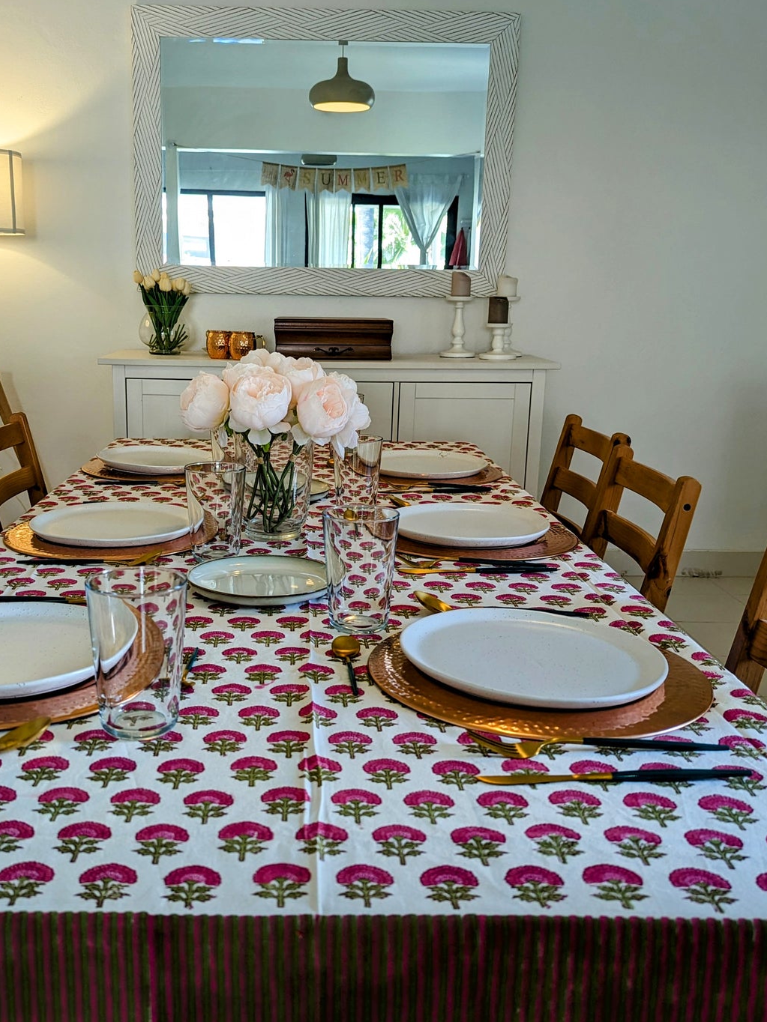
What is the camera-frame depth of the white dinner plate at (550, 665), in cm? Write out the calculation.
Opposite edges: (400, 643), (669, 670)
Real size across the view ≈ 28.6 cm
Size in pixels = sqrt((669 - 400)^2 + (670 - 643)^2) = 270 px
Focal length ≈ 1010 px
Distance = focal length * real size / size in pixels = 1010 * 28.6 / 270 = 107.0 cm
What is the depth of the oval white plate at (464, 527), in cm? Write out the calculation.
Opposite edges: (398, 524), (550, 524)
Real size across the view ≈ 24.8 cm
Size in pixels = 550 - 398 = 152 px
Distance = focal length * real size / size in pixels = 1010 * 24.8 / 152 = 164.8 cm
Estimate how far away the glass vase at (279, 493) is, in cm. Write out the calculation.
Opposite edges: (283, 433), (283, 541)
Real size across the view ≈ 16.7 cm
Size in pixels = 541 - 433 = 108 px
Distance = focal length * real size / size in pixels = 1010 * 16.7 / 108 = 156.2 cm
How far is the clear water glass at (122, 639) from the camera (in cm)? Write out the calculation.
Opposite edges: (139, 565), (138, 741)
Real size across the view ≈ 16.3 cm
Size in pixels = sqrt((139 - 138)^2 + (741 - 565)^2) = 176 px
Distance = focal length * real size / size in pixels = 1010 * 16.3 / 176 = 93.5 cm
